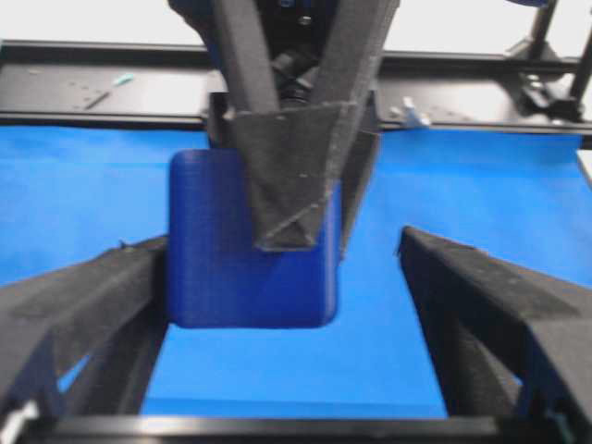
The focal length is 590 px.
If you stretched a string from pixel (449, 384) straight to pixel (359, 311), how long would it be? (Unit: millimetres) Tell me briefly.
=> The vector from pixel (449, 384) to pixel (359, 311) has a length of 353 mm.
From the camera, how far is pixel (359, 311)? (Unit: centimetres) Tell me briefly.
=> The depth of pixel (359, 311) is 47.8 cm.
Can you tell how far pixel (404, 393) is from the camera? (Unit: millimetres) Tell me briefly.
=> Measured from the camera, pixel (404, 393) is 422 mm away.
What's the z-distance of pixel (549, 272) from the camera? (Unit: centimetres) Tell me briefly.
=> The estimated depth of pixel (549, 272) from the camera is 51.1 cm.
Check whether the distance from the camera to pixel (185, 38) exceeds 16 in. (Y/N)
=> Y.
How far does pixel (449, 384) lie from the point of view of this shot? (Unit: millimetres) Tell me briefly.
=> Relative to the camera, pixel (449, 384) sits at a depth of 128 mm.
